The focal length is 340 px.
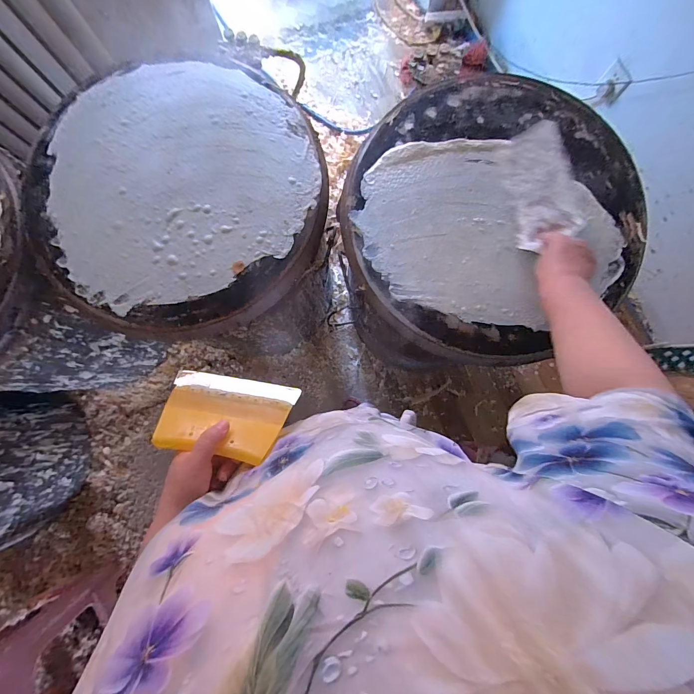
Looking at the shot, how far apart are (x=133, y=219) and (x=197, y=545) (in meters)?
0.624

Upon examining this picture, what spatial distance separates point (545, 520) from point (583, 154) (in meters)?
0.747

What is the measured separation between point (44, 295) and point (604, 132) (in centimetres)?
119.1

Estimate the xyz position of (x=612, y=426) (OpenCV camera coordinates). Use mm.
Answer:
(205, 61, 261)

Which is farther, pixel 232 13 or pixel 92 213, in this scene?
pixel 232 13

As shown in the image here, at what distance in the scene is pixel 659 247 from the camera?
116.0 centimetres

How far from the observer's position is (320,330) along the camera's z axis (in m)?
1.320

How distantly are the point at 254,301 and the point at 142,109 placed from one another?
445mm

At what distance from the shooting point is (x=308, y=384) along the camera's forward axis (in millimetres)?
1347

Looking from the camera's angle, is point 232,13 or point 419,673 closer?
point 419,673

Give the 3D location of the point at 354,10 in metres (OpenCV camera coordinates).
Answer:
(0.033, -1.433, 1.438)

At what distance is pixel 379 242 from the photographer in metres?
0.648

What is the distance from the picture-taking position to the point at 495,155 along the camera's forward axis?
64.6cm

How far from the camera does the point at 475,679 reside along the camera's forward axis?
12.9 centimetres

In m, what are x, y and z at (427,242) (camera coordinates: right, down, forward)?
(0.152, -0.199, 0.642)

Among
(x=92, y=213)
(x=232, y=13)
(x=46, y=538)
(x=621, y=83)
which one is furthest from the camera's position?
(x=232, y=13)

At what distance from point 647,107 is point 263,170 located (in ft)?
3.988

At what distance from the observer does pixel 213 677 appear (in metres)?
0.166

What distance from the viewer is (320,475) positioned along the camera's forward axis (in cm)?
26.3

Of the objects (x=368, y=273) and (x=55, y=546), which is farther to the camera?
(x=55, y=546)

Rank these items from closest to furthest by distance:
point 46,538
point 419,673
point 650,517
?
point 419,673
point 650,517
point 46,538

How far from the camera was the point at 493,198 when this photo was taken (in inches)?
25.30

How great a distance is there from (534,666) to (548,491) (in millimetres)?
99
